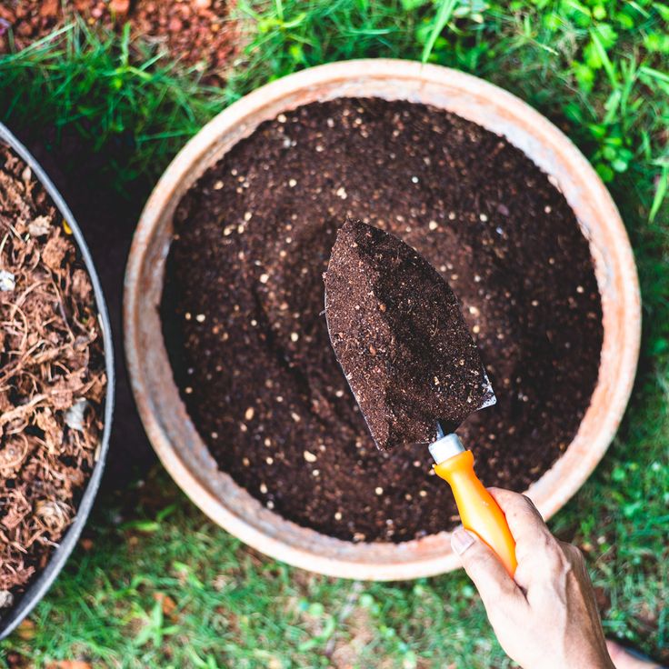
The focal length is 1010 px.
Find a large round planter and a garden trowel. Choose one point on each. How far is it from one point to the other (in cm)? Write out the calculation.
Large round planter: pixel (161, 376), depth: about 79.8 cm
Garden trowel: pixel (411, 362), depth: about 67.3 cm
Difference in the image plane: about 18.8 cm
Depth difference = 79.8 - 67.3 = 12.5 cm
Total distance = sqrt(difference in the image plane^2 + depth difference^2) = sqrt(18.8^2 + 12.5^2) = 22.6 cm
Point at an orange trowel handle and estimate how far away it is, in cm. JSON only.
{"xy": [478, 507], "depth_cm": 64.2}
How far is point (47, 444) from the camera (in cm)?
72.3
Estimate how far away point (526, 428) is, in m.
0.80
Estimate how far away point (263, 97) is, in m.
0.77
